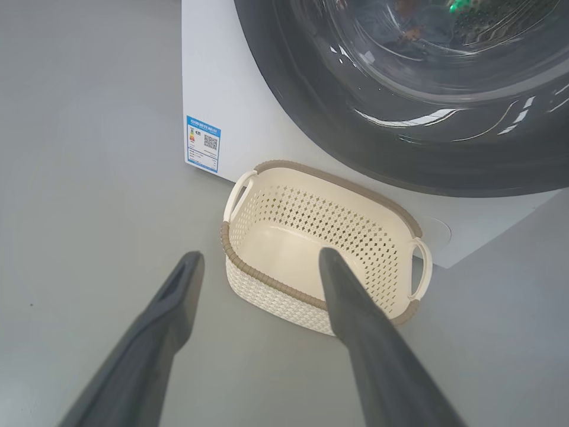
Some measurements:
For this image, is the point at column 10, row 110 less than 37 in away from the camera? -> yes
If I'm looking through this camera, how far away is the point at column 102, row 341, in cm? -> 36.8 cm
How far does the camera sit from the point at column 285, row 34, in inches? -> 12.5 in
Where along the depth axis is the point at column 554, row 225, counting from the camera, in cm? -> 78.5 cm
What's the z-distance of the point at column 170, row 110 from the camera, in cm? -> 66.3 cm
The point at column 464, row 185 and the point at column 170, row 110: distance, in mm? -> 618 mm
